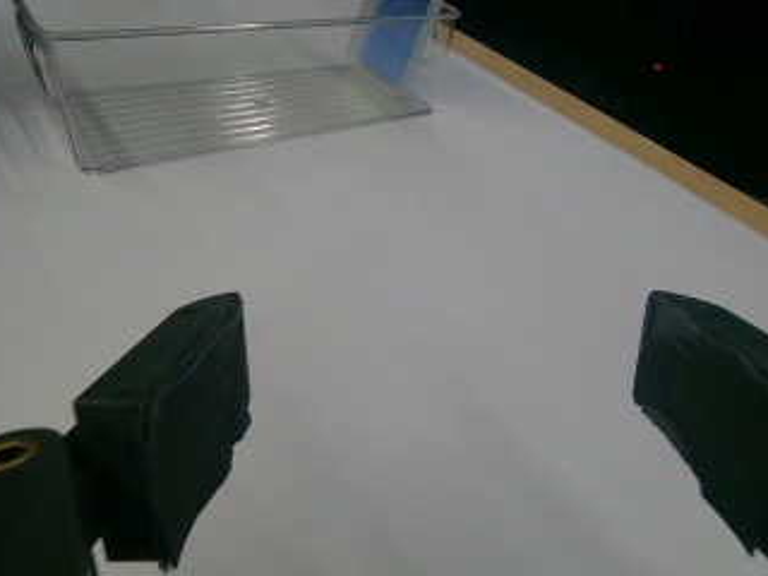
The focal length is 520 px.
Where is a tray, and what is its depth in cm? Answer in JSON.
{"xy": [202, 114], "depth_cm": 34.5}
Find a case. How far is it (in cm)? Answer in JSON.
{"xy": [394, 30], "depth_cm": 39.2}
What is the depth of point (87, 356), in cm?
20.3
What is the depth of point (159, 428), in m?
0.063
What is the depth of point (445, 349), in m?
0.237
